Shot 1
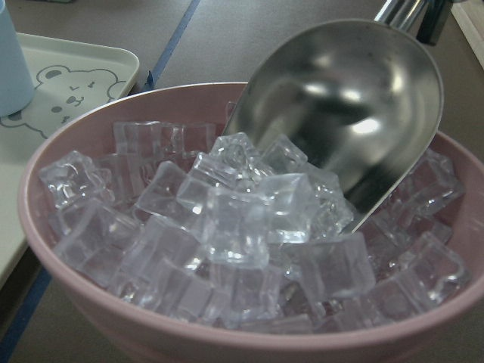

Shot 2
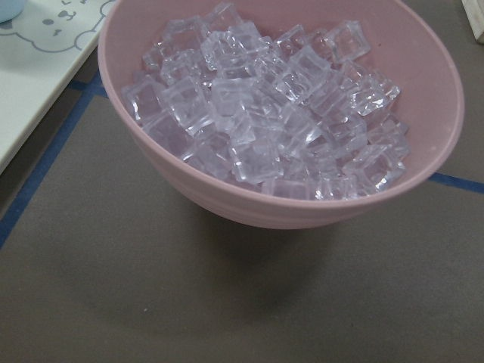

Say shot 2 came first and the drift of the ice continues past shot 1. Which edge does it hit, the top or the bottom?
the bottom

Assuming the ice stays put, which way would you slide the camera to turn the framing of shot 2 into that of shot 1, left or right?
right

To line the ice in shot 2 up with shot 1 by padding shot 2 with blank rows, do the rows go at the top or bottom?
top

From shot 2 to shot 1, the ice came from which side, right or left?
right

